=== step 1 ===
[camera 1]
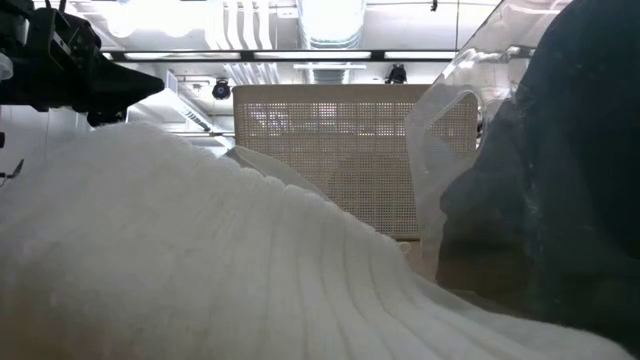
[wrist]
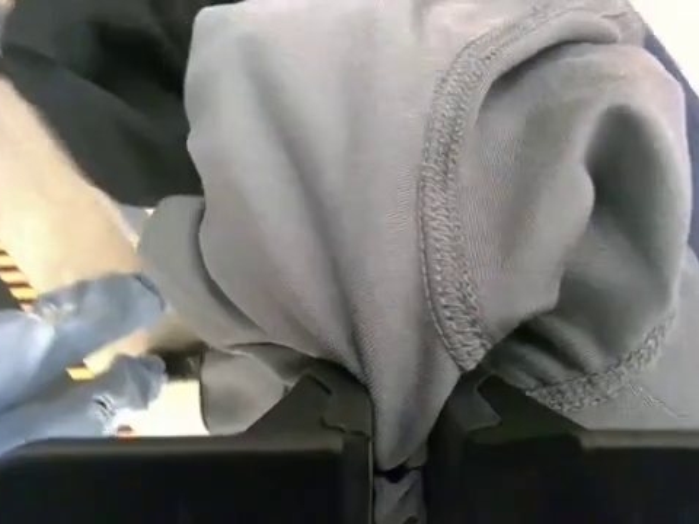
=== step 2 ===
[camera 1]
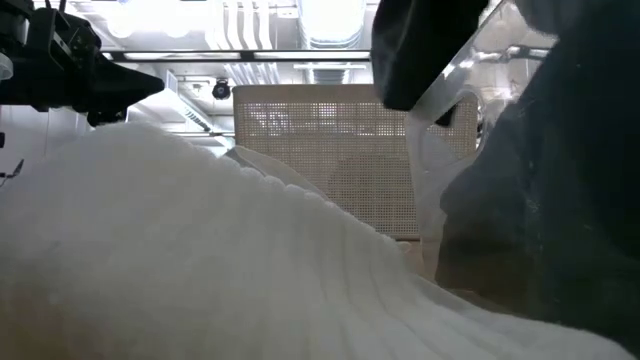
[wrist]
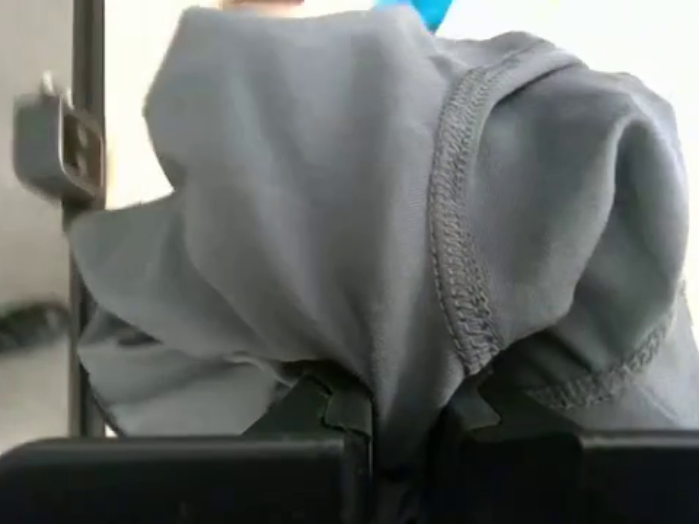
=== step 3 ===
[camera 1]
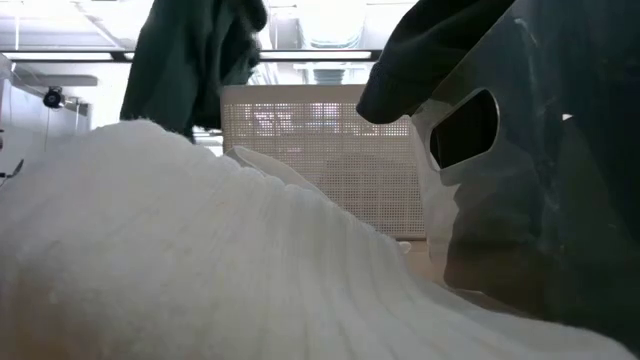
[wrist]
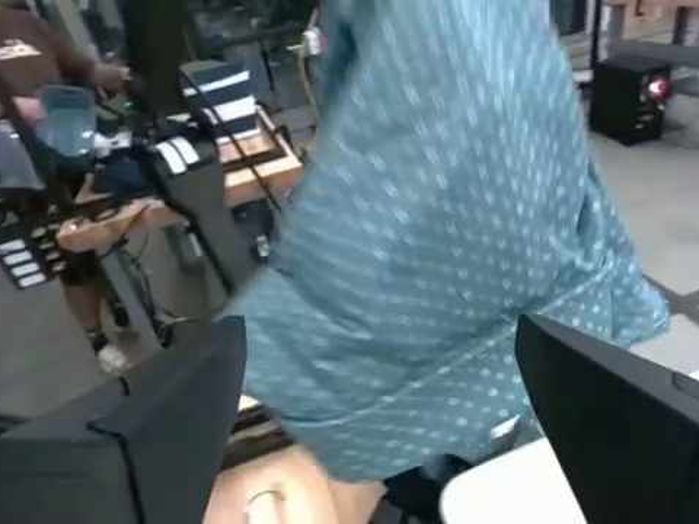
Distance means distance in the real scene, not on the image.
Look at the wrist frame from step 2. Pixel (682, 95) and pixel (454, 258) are 14.1 inches apart.
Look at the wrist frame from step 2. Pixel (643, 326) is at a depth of 3.7 inches.
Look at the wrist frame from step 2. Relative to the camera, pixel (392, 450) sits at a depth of 3.3 inches.
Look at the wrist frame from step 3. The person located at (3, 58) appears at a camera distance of 52.2 inches.
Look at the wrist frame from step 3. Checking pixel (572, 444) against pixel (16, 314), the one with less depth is pixel (572, 444).
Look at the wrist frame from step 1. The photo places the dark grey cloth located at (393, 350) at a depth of 3.2 inches.
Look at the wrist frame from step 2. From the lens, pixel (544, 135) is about 3.6 inches away.
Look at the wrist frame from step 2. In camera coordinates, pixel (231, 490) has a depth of 1.3 inches.
